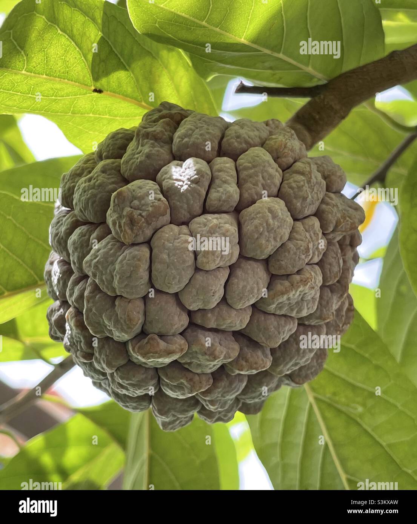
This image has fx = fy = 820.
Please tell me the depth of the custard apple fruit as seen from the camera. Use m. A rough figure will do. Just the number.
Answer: 0.21
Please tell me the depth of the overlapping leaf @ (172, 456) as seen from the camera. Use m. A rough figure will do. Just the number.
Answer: 0.31
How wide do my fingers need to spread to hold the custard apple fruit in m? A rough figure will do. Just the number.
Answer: 0.09
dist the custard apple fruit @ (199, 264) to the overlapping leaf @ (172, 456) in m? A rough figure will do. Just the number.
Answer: 0.12
